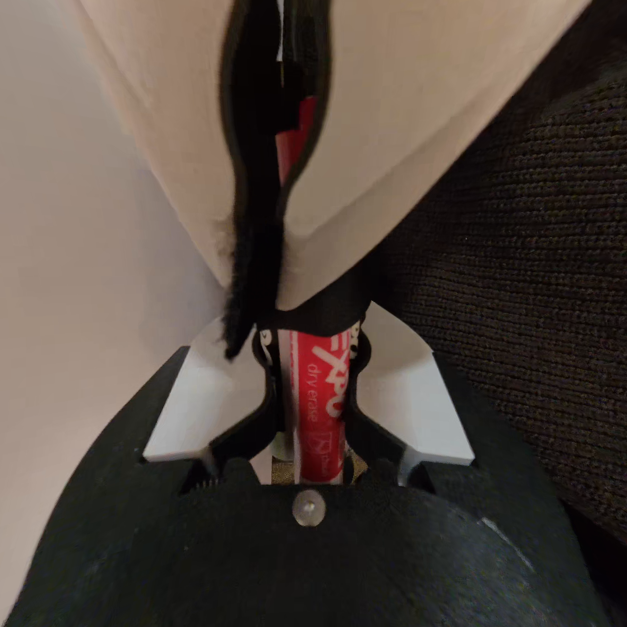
How far from the camera would you say the red-labelled marker at column 320, row 398 is (cm)?
7.5
How far is the black strap at column 248, row 265 from the red-labelled marker at column 320, row 398 (cm)?
4.3
What is the true 3D distance from pixel column 431, row 489 to pixel column 454, row 230 (cm)?
13.8
How far back from the lens is the black strap at column 248, row 265 (cm)?
4.8
